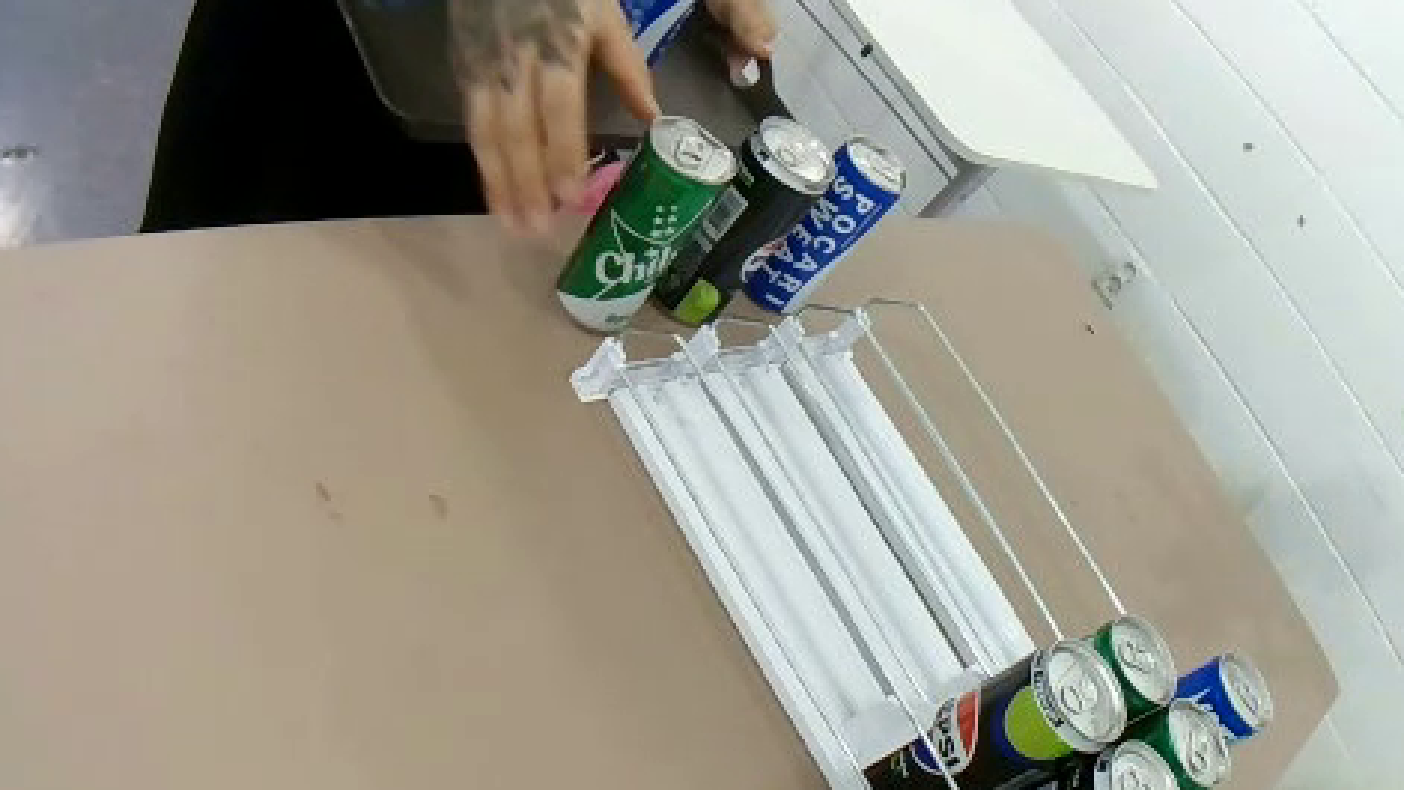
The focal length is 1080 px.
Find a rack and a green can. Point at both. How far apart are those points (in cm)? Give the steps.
Rack: at (865, 600), depth ≈ 63.7 cm
Green can: at (678, 168), depth ≈ 53.5 cm
Offset across the image ≈ 24.9 cm
Depth offset = 63.7 − 53.5 = 10.2 cm
Total distance = √(offset across the image² + depth offset²) = √(24.9² + 10.2²) = 26.9 cm
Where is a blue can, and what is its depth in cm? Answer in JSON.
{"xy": [1229, 687], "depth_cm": 58.2}
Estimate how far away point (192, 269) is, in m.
0.46
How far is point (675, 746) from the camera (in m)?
0.51
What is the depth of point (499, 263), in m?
0.60
